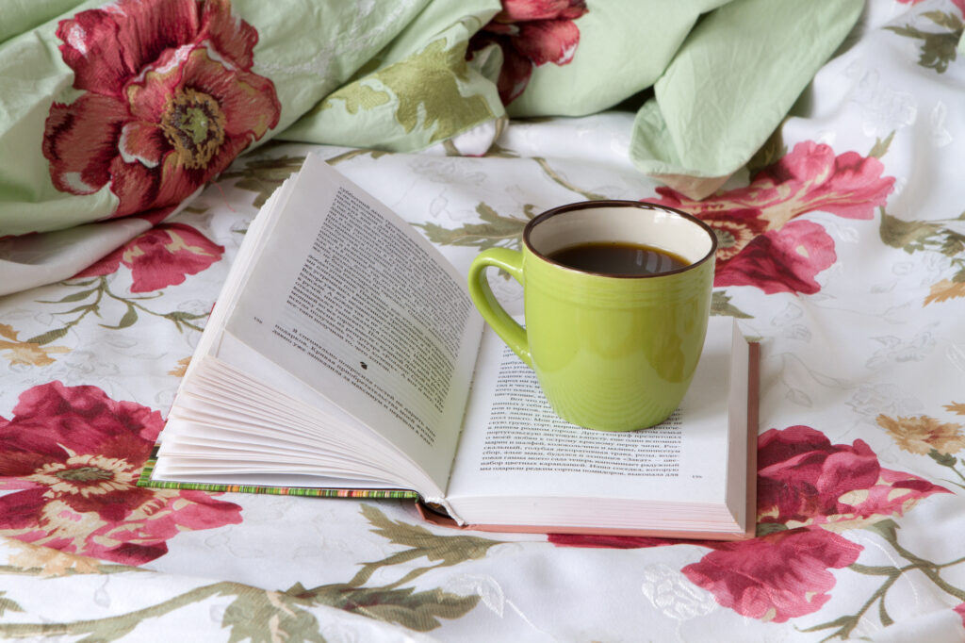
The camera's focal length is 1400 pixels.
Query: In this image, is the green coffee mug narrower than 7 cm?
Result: no
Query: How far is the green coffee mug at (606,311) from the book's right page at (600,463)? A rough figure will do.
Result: 7 cm
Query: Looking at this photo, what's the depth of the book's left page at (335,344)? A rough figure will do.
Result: 60 cm
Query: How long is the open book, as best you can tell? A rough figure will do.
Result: 24 cm
